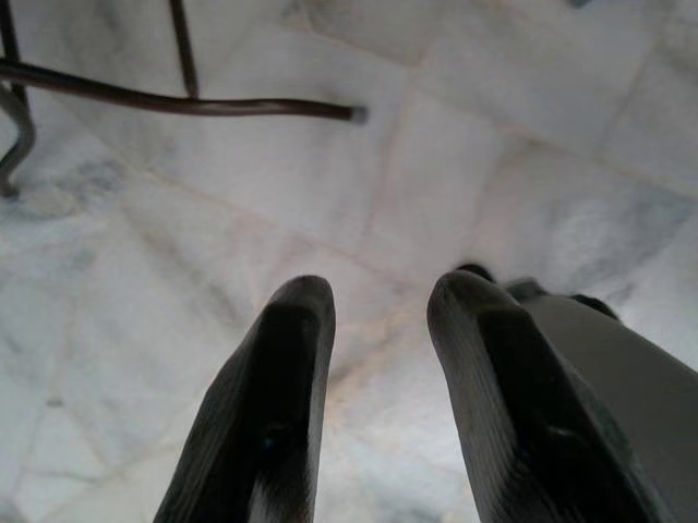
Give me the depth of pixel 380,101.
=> 64.3 cm
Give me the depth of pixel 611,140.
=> 58.7 cm
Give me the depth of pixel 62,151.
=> 78.8 cm
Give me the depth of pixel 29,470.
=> 81.5 cm
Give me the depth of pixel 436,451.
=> 64.6 cm
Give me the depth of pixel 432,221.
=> 63.5 cm
